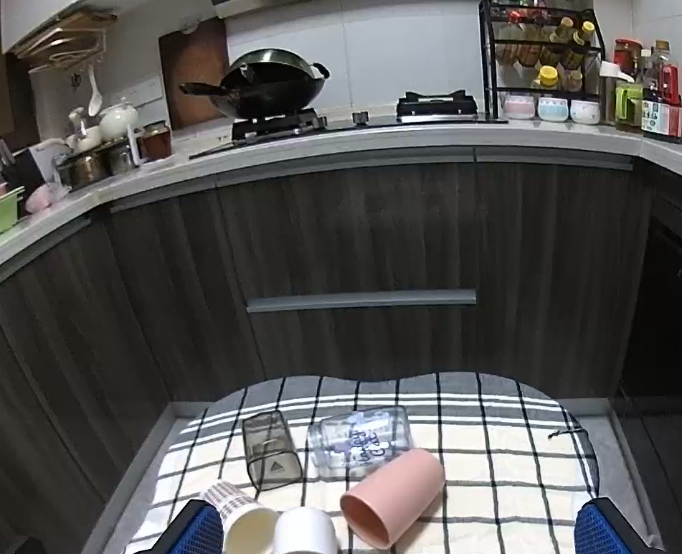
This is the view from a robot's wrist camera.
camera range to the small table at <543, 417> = 53.9 cm
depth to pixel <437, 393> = 62.8 cm
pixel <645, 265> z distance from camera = 84.2 cm
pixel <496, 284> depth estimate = 100.2 cm
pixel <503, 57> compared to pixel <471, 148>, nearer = pixel <471, 148>
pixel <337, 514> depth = 45.6 cm
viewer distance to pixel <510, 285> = 99.5 cm
